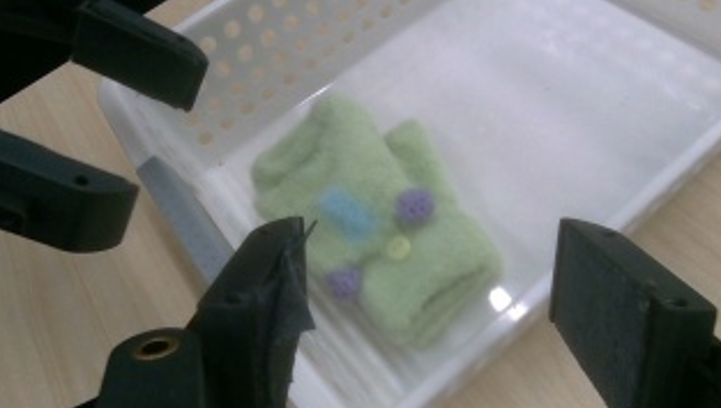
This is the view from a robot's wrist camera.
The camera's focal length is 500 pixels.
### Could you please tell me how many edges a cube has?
A cube has twelve edges.

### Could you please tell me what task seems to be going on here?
Possibly picking up or placing a cloth

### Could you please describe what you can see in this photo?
A crumpled or folded light green cloth lies in a white plastic basket with perforated sides, with small purple, blue and yellow spots of colour on it. The basket rests on a light wood-grain surface. Black gripper parts reach in from the left and right edges of the view.

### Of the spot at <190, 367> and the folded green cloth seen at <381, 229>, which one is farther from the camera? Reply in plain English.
Between the folded green cloth seen at <381, 229> and the spot at <190, 367>, the one lying at greater depth is the folded green cloth seen at <381, 229>.

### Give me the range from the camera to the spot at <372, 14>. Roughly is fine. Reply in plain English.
From the viewpoint of this photo, the spot at <372, 14> is 30 centimeters away.

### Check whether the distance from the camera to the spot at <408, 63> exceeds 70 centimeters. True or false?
false

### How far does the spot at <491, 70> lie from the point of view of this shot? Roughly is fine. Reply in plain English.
The camera sees the spot at <491, 70> at a depth of 29 centimeters.

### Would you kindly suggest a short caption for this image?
Robot grippers over a basket

